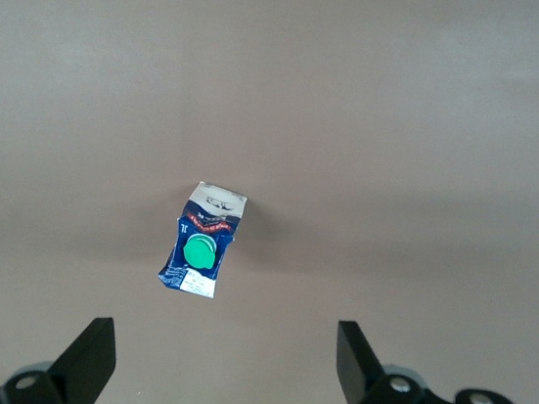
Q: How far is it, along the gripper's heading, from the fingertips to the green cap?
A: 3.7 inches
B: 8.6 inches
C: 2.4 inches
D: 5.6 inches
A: B
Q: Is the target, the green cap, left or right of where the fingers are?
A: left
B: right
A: A
